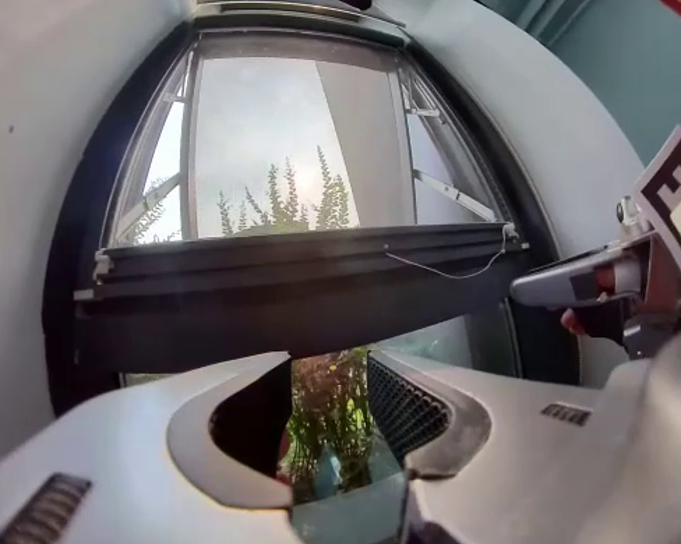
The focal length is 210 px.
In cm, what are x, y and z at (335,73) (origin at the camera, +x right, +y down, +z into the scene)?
(-1.3, -64.8, 52.0)

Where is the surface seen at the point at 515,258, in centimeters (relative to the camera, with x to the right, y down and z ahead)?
(32.2, -1.7, 32.7)

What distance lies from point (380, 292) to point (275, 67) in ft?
2.368

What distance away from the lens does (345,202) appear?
613 mm

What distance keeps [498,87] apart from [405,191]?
0.401 metres

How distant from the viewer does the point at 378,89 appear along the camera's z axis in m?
0.579

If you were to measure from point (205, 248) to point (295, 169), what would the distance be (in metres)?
0.443

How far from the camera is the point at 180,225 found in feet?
1.457

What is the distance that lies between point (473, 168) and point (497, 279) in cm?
27.3

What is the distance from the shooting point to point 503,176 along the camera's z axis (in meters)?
0.371

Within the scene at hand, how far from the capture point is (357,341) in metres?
0.226

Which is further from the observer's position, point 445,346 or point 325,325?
point 445,346

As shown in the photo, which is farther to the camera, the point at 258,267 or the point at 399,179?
the point at 399,179

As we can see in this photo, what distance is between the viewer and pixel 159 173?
13.07 inches

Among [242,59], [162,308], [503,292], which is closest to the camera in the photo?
[162,308]

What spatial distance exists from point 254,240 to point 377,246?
138 millimetres

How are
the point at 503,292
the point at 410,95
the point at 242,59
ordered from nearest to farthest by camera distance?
the point at 503,292, the point at 242,59, the point at 410,95

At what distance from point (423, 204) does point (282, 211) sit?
42.7cm

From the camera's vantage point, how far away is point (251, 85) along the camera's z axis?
1.482ft

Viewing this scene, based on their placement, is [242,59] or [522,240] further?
[242,59]

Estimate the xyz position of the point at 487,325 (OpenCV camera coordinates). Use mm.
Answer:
(363, 140, 467)

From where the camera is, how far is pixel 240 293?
19.7 centimetres

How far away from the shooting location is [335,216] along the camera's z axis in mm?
608
